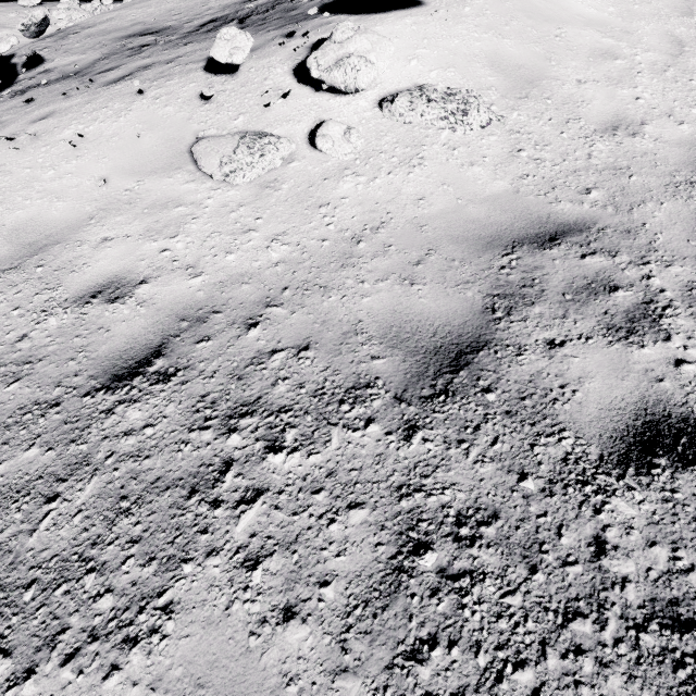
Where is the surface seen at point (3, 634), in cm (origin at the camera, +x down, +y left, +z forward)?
(125, 150, 152)

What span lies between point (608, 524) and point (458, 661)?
90cm

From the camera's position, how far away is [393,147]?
3.85 meters

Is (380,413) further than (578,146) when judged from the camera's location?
No

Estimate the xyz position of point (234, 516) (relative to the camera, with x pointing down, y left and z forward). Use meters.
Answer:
(0.84, 0.57, 1.74)

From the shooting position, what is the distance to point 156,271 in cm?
321

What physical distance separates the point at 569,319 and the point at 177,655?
283 cm

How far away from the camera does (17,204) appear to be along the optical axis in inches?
155

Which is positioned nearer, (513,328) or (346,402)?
(346,402)

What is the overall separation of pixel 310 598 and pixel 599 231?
3526 mm

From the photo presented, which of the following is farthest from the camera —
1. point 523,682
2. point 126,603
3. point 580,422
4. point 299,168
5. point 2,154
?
point 2,154

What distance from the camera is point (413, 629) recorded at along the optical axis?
4.59 ft

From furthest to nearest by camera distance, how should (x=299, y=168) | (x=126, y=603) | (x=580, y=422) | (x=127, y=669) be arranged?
(x=299, y=168) → (x=580, y=422) → (x=126, y=603) → (x=127, y=669)

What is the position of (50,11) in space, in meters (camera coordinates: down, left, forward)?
(-29.05, 25.67, 30.03)

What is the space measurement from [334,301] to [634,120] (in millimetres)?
4481

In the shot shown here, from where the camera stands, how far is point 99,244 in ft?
11.4

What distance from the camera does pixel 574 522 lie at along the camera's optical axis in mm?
1600

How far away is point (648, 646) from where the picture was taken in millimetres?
1312

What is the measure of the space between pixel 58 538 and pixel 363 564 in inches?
61.1

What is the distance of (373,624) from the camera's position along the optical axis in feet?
4.66

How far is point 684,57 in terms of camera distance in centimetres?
475

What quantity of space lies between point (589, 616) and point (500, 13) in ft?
22.2

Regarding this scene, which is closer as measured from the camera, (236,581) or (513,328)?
(236,581)
